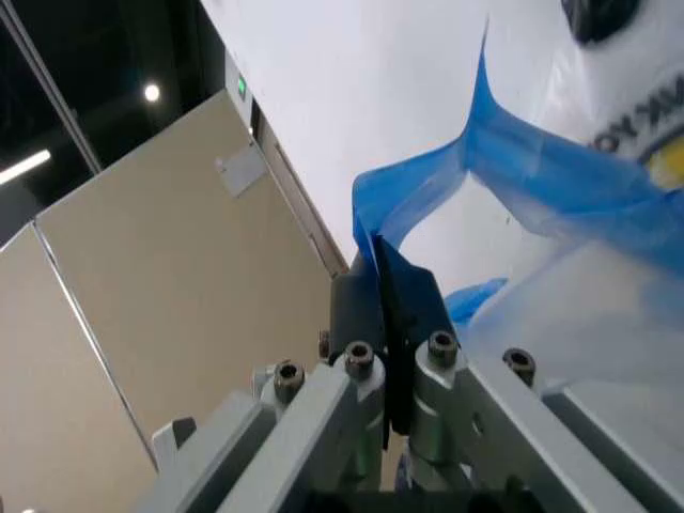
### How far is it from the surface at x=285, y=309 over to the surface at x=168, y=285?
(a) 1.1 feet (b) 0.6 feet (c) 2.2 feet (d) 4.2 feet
(c) 2.2 feet

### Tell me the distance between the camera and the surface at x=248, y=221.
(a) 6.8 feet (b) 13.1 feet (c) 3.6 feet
(a) 6.8 feet

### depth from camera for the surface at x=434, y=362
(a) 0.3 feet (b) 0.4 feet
(a) 0.3 feet

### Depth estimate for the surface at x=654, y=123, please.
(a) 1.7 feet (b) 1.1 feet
(b) 1.1 feet

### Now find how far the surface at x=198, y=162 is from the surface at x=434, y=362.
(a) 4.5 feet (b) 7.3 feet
(b) 7.3 feet

